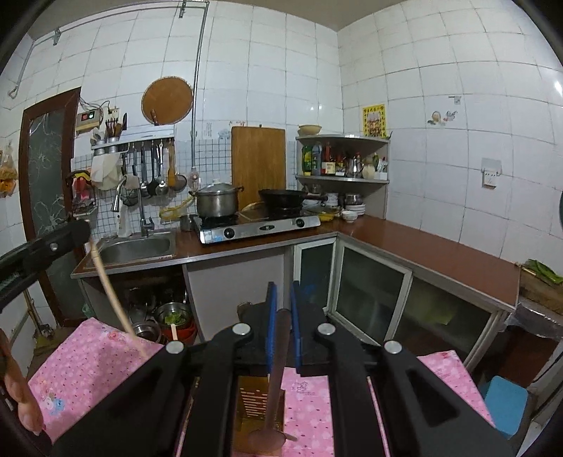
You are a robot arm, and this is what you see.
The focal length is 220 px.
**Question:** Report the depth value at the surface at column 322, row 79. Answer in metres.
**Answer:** Roughly 1.61 metres

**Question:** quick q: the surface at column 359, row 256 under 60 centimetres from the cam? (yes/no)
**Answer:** No

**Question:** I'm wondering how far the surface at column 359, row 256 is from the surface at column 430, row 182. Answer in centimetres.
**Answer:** Roughly 74 centimetres

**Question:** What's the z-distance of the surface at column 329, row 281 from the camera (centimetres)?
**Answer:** Roughly 141 centimetres

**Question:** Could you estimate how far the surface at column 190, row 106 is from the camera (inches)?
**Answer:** Roughly 47 inches

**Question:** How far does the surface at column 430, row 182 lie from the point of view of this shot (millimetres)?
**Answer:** Roughly 1204 millimetres

